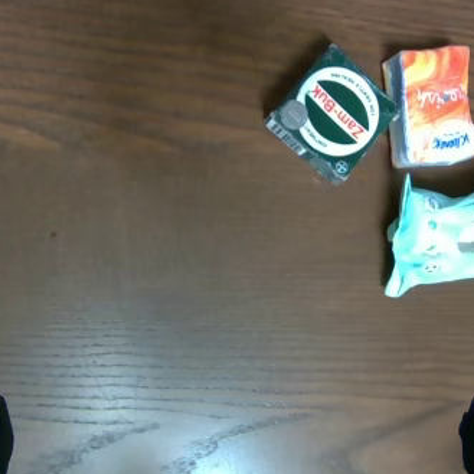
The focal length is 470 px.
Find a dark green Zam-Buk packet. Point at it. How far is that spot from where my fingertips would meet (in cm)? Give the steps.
Where the fingertips would meet: at (228, 422), depth ≈ 9.5 cm
Dark green Zam-Buk packet: at (330, 120), depth ≈ 29.7 cm
Forward = object depth − fingertip depth = 29.7 − 9.5 = 20.2 cm
Right of the fingertips ≈ 6.3 cm
Down from the fingertips ≈ -12.1 cm
Distance = √(forward² + right² + down²) = √(20.2² + 6.3² + (-12.1)²) = 24.4 cm
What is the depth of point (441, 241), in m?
0.302
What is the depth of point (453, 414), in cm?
35.0
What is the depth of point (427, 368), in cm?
34.4
